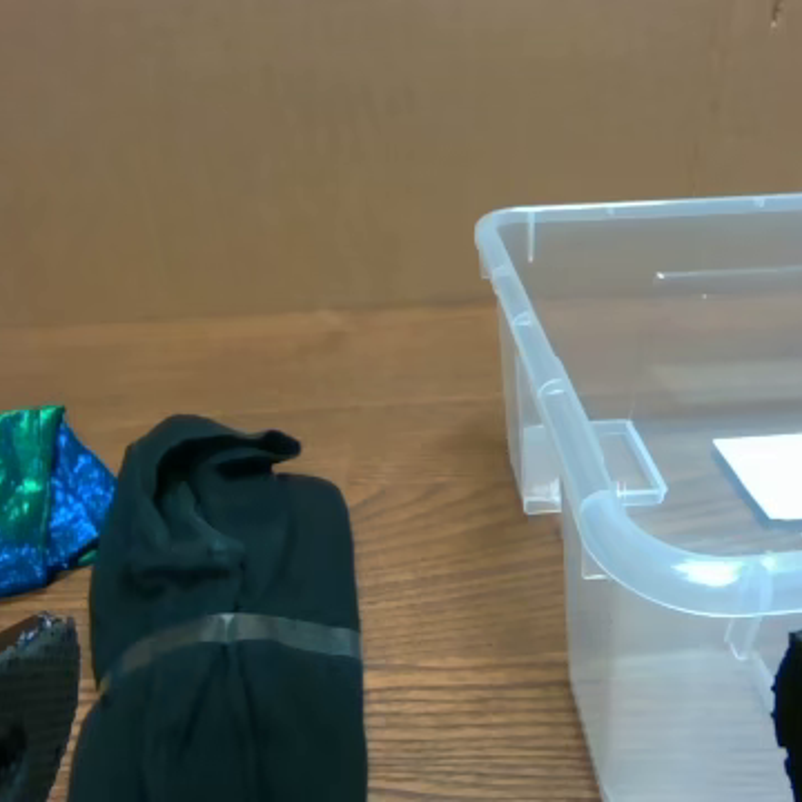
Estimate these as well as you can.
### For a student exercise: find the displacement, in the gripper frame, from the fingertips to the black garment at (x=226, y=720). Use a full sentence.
The move that takes the tool tip to the black garment at (x=226, y=720), in its own frame, is 68 mm left, 135 mm down and 104 mm forward.

